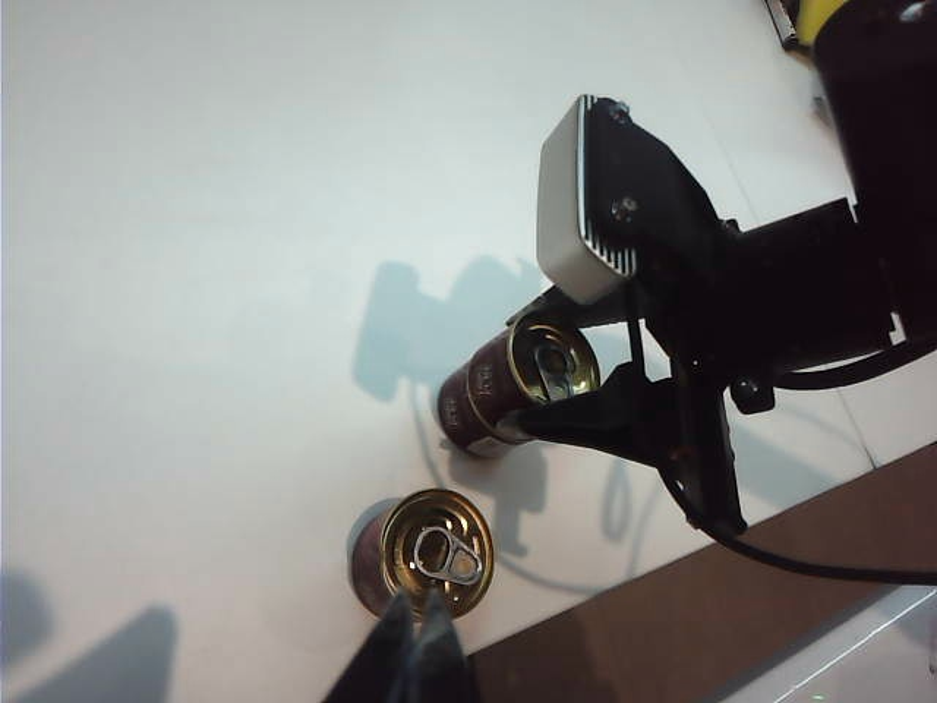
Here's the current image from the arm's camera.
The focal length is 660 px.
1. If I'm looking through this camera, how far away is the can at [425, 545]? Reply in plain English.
Looks like 28.0 cm.
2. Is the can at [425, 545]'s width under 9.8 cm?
yes
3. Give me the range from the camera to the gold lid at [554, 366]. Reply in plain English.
I'd say 29.9 cm.
